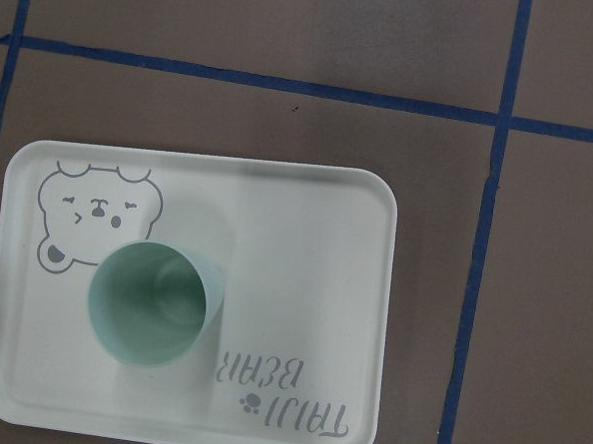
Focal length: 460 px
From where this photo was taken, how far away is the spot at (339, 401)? 34.7 centimetres.
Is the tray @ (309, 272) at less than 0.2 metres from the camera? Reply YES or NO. NO.
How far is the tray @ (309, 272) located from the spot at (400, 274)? 6.9 centimetres.
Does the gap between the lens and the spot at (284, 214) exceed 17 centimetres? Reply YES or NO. YES.
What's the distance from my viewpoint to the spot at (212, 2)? 37.2 centimetres.
